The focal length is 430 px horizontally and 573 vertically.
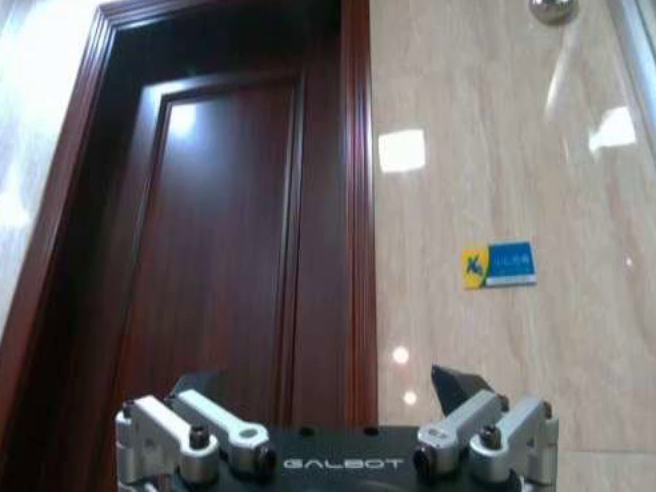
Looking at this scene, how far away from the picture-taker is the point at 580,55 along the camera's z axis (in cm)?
92.1

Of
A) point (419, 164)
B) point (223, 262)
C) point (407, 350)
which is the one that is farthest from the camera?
point (223, 262)

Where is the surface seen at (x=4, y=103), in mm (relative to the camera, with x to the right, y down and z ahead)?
(-994, -328, 1276)

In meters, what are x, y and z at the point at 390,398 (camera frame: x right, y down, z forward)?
(0.105, 0.194, 0.755)

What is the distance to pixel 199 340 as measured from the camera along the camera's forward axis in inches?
38.73

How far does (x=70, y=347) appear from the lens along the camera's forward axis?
40.91 inches

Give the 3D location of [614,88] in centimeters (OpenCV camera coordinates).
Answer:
(56.3, -23.3, 88.0)

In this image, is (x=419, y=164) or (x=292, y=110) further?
(x=292, y=110)

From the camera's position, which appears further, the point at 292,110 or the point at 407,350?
the point at 292,110

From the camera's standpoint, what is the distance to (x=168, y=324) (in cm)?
101.5

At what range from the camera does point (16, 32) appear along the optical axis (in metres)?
1.39

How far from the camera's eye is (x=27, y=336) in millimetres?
934

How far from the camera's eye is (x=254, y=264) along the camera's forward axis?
102.0 centimetres

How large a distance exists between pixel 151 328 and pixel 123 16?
73.0 centimetres

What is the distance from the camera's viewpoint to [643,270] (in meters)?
0.75

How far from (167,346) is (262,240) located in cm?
28.6

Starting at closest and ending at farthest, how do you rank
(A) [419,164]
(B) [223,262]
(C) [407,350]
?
(C) [407,350]
(A) [419,164]
(B) [223,262]

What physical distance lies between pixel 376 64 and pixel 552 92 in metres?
0.37

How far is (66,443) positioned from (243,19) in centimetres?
93.0

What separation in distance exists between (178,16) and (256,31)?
23.0 cm

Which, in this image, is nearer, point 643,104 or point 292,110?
point 643,104

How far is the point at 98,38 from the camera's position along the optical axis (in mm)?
1253

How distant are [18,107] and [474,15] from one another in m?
1.30
